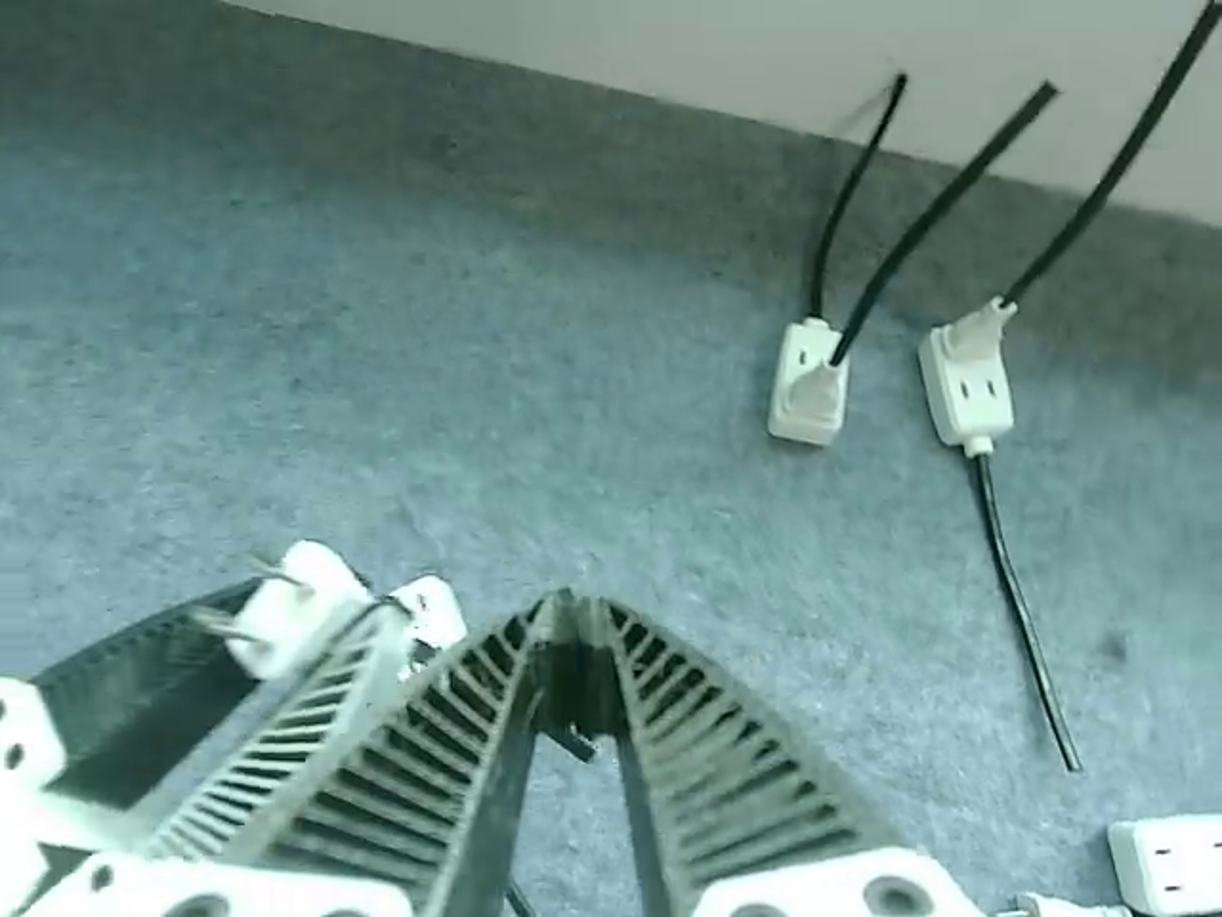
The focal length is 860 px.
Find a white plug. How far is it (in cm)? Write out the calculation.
Location: (812, 386)
Endpoints: (802, 440), (822, 321)
Apparent size = sqrt((822 - 802)^2 + (440 - 321)^2) = 121 px
Actual size: about 5.2 cm
Depth = focal length * actual size / apparent size = 860 * 5.2 / 121 = 37.0 cm
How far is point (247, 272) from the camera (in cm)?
39.5
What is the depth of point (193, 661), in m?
0.17
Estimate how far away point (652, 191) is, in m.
0.42
